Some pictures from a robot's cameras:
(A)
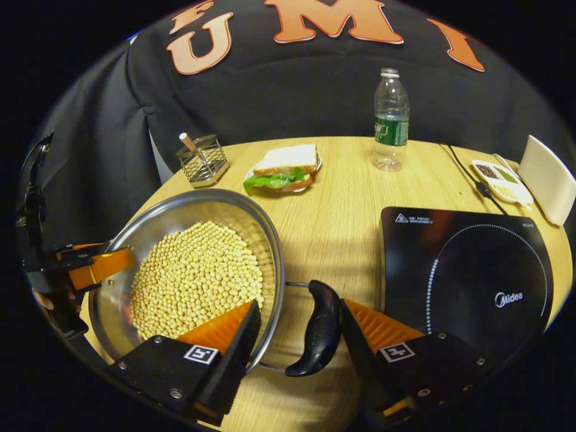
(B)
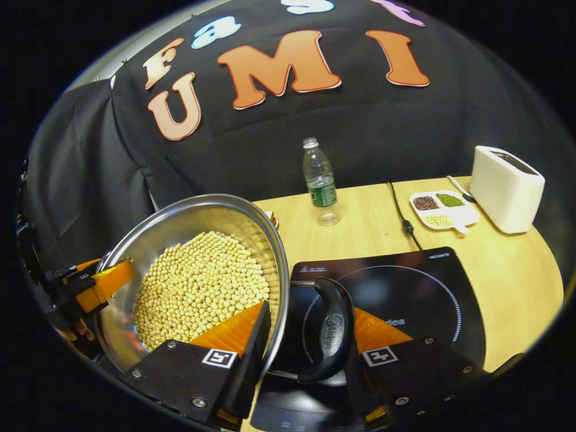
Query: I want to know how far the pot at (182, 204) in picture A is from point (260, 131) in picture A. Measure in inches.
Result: 20.3 inches.
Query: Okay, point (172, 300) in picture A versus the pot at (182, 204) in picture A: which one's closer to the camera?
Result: Point (172, 300) in picture A.
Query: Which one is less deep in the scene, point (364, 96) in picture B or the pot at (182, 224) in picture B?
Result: The pot at (182, 224) in picture B.
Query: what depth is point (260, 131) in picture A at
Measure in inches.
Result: 25.6 inches.
